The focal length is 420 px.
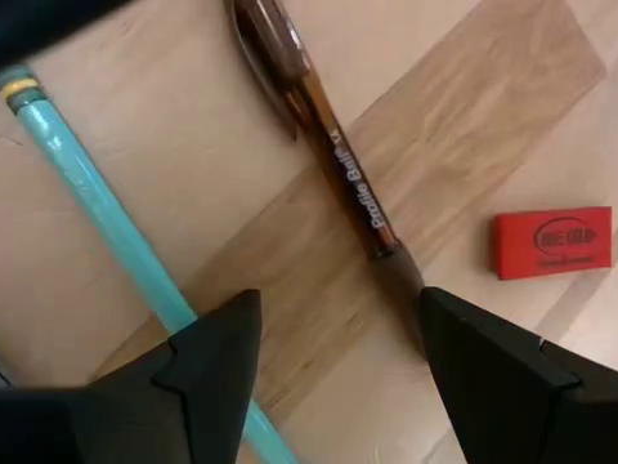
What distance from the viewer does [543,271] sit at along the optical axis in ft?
0.42

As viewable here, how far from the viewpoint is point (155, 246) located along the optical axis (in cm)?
10.0

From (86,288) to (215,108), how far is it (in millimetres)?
52

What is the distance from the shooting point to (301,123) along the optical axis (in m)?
0.11

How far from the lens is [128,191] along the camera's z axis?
97 millimetres

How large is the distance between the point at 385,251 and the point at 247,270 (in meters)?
0.04

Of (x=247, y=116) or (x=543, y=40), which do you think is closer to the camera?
(x=247, y=116)

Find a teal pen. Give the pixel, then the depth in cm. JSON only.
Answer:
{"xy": [95, 221], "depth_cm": 9.3}

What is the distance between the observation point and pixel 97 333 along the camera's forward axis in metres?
0.10

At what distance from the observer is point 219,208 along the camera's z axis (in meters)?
0.10

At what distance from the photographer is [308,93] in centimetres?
10.5

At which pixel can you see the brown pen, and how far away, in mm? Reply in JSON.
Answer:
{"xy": [327, 142], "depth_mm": 107}

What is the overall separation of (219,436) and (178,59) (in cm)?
8.3

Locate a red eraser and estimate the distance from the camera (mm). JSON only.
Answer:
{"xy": [554, 242], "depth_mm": 128}

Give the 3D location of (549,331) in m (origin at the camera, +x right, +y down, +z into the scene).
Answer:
(0.079, 0.033, 0.137)

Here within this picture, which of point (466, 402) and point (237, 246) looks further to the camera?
point (237, 246)

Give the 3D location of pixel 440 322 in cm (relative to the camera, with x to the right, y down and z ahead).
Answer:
(2.9, 2.0, 9.2)

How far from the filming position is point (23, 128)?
0.295 ft

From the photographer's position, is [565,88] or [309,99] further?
[565,88]

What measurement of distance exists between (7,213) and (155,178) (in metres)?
0.03
